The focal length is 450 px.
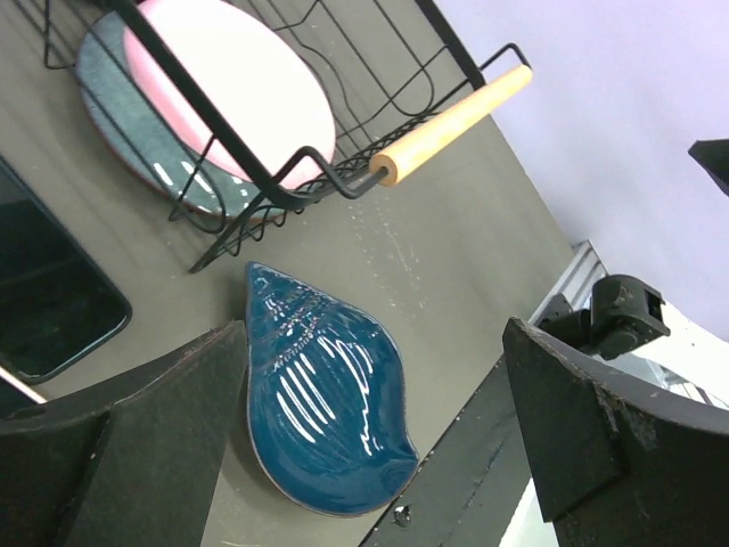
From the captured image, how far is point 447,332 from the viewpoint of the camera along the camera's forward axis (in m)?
0.51

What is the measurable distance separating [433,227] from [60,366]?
0.41 m

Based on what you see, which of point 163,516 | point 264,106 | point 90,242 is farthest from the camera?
point 264,106

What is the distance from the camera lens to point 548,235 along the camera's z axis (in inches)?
29.83

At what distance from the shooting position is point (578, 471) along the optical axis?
94mm

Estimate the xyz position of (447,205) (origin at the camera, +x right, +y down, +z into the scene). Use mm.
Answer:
(103, -92, 599)

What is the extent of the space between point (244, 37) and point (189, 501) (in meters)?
0.41

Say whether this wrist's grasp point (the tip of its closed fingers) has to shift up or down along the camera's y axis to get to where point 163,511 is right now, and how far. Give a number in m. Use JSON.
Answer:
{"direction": "down", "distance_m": 0.031}

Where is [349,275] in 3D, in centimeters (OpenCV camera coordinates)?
(-2.1, 0.1, 44.6)

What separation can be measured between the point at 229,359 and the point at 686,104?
0.81 meters

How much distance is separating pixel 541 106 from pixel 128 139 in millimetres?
705

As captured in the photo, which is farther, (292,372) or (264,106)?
(264,106)

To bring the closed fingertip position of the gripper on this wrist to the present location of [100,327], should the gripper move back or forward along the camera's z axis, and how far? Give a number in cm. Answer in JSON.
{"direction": "forward", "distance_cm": 13.5}

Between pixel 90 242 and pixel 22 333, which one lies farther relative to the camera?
pixel 90 242

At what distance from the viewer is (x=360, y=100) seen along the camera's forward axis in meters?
0.56

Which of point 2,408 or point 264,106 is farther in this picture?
point 264,106

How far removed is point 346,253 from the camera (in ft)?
1.49

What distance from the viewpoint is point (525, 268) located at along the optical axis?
2.196 feet

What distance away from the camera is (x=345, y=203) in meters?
0.48

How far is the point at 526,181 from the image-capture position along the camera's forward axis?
0.78 m

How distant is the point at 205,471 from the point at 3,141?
0.31 meters

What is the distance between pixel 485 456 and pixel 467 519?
0.225 feet

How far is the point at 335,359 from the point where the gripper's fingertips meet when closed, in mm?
233

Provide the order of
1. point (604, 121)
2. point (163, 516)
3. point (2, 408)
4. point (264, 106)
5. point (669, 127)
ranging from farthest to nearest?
point (604, 121), point (669, 127), point (264, 106), point (2, 408), point (163, 516)

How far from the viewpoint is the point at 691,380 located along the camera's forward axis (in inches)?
21.35

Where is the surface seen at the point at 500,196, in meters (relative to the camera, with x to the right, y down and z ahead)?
(0.206, -0.123, 0.702)

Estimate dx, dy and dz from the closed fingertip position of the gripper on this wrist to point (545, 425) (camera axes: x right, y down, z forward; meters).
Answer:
(0.043, 0.019, -0.037)
